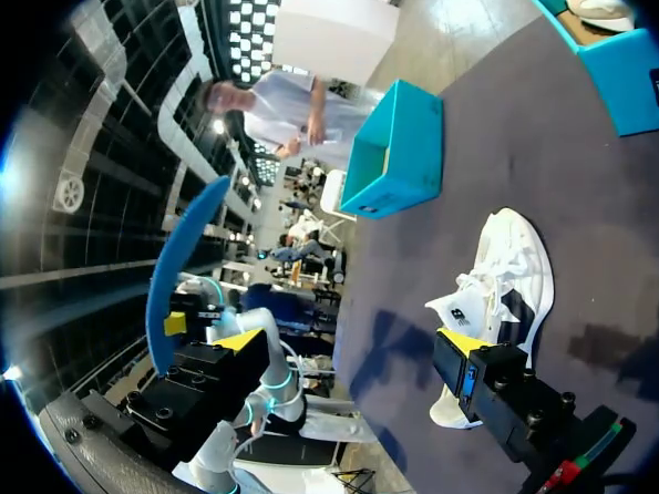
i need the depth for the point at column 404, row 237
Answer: Its depth is about 23.5 inches.
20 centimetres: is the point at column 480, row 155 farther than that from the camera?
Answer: Yep
